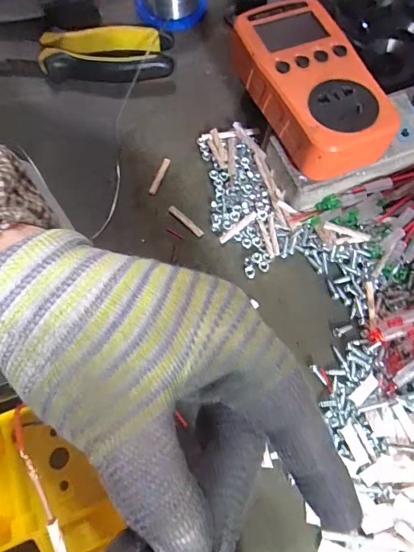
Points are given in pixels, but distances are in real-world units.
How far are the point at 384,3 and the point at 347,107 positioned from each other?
161 mm

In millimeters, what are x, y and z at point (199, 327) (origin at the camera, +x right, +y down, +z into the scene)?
(-2, 17, 124)

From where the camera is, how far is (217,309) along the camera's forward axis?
12.7 cm

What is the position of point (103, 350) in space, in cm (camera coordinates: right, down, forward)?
(-3.1, 2.2, 11.5)

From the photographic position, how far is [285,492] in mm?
206

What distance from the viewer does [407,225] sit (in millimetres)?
240

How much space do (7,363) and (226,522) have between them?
87mm

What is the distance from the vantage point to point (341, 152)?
0.203 meters

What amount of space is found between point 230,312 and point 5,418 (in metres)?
0.149

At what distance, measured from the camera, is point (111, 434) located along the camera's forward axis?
11.4cm

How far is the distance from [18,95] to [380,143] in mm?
269

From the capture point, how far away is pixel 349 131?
0.664ft

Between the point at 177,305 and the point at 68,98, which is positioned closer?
the point at 177,305

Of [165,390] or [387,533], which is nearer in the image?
[165,390]

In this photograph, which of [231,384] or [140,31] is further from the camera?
[140,31]

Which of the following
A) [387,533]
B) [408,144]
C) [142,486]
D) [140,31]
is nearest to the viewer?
[142,486]

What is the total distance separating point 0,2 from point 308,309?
1.116ft

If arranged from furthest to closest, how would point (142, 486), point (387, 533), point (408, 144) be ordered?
point (408, 144) → point (387, 533) → point (142, 486)

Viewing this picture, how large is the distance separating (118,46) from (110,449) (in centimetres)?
29.5

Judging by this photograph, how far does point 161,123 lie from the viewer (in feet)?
0.937

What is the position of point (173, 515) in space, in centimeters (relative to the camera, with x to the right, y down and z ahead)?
(-1.0, 7.0, 11.6)

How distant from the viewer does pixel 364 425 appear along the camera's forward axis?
0.214 m

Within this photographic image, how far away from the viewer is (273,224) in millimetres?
251
